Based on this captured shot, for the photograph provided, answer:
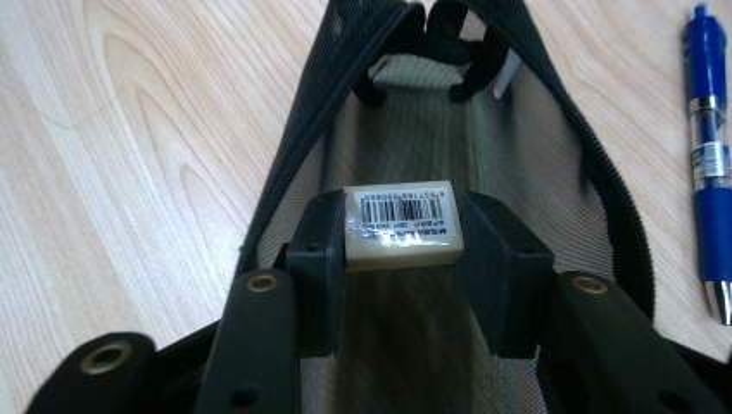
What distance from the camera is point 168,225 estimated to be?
0.165 m

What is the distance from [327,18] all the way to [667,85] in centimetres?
16.6

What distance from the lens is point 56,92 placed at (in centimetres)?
18.4

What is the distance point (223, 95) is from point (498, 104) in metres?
0.131

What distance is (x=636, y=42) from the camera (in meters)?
0.184

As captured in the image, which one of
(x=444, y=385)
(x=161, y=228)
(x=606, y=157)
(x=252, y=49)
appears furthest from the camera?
(x=252, y=49)

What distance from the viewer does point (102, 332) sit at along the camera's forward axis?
0.507 feet

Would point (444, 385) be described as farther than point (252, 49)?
No

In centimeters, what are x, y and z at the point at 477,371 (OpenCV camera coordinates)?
(4.4, 6.4, 14.5)

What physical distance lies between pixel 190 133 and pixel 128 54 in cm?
5.8

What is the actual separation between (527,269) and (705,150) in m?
0.149

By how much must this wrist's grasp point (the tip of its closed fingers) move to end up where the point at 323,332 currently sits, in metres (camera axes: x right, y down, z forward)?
(-0.017, 0.019, -0.037)

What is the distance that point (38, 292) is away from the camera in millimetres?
159

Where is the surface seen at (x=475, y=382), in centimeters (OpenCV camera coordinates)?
(4.3, 6.8, 14.4)

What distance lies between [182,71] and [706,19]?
0.251m

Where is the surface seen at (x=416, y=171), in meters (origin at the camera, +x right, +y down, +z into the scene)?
(0.023, -0.016, 0.168)

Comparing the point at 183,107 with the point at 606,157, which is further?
the point at 183,107

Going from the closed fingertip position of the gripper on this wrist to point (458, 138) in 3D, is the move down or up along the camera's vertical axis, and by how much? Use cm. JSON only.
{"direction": "up", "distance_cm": 3.7}

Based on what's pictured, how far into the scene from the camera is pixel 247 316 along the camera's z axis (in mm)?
61

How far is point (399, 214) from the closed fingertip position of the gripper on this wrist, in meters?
0.022

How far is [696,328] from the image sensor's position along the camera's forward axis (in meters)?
0.149

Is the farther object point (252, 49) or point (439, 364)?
point (252, 49)

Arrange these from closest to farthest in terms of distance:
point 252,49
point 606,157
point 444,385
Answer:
point 606,157 → point 444,385 → point 252,49

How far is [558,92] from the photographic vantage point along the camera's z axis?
3.61 inches

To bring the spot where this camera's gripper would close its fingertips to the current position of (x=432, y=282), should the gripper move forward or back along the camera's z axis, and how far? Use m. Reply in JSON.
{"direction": "forward", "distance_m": 0.042}

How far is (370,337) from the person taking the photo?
14.9 centimetres

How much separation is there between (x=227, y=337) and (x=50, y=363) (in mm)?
150
